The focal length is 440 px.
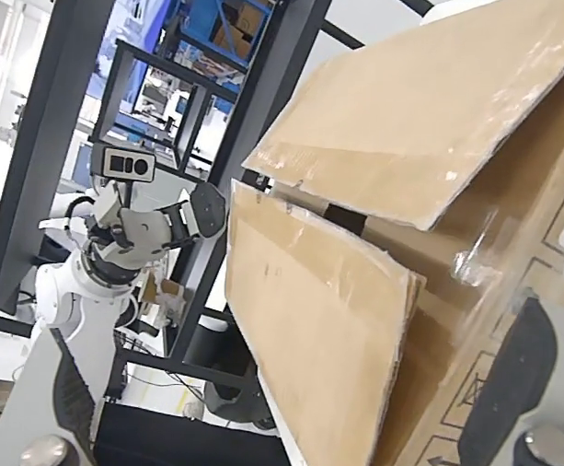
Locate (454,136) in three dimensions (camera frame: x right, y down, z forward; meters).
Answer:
(0.061, -0.033, 0.159)

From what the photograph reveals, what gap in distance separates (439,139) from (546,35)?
5.1 cm

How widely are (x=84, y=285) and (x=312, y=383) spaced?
14.79 inches

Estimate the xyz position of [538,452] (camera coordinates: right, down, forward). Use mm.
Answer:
(40, 34, 63)

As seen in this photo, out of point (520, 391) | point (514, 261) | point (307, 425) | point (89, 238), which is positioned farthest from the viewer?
point (89, 238)

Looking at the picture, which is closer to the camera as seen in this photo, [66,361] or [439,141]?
[66,361]

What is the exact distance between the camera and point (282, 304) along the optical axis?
26.8 centimetres

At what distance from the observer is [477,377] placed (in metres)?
0.162

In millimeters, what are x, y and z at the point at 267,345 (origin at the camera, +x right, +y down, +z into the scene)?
(-11, 77, 284)

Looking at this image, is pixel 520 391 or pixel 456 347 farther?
pixel 456 347

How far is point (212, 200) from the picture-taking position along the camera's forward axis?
0.479 meters

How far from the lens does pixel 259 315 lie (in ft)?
1.002

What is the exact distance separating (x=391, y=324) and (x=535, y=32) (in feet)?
0.387

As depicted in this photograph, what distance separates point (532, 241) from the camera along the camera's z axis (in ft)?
0.500

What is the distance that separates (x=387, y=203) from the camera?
16.6 centimetres

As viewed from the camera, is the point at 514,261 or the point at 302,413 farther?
the point at 302,413

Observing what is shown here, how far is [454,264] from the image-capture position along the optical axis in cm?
17.4

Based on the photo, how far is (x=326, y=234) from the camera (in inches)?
8.74

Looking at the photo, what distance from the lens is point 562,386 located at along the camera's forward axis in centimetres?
7.1

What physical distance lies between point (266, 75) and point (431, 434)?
0.869 metres

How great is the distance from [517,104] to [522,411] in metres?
0.109

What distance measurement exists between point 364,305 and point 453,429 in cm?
6.0

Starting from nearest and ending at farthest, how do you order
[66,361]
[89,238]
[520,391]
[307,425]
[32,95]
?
[520,391]
[66,361]
[307,425]
[89,238]
[32,95]
